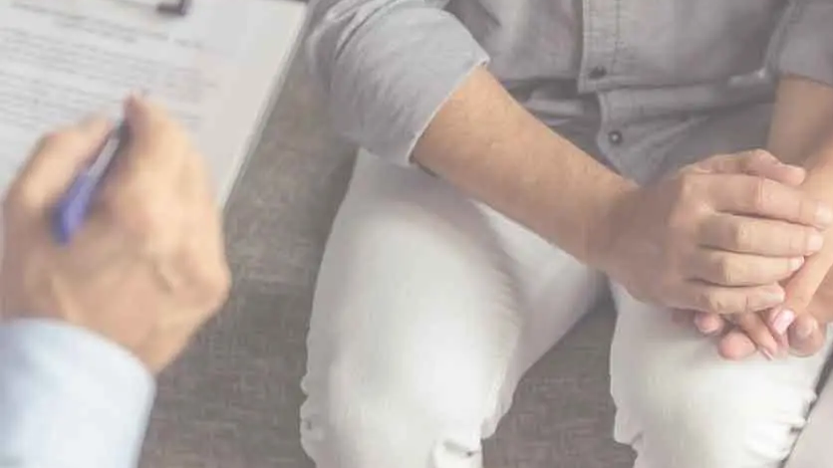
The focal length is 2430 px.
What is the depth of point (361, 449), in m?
1.572
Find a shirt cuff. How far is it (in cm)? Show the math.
Position in the image: (400, 78)
Opposite edges: (346, 135), (453, 18)
Apparent size = √((453 - 346)² + (135 - 18)²) = 159 px
Real size ≈ 10.6 cm
Depth = focal length · real size / apparent size = 2430 · 10.6 / 159 = 162.0 cm
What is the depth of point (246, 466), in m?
1.726
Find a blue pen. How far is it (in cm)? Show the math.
Position in the image: (87, 186)
Opposite edges: (56, 238), (126, 121)
Apparent size = √((126 - 56)² + (238 - 121)²) = 136 px
Real size ≈ 6.9 cm
Depth = focal length · real size / apparent size = 2430 · 6.9 / 136 = 123.3 cm
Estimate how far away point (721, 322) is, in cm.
156.6
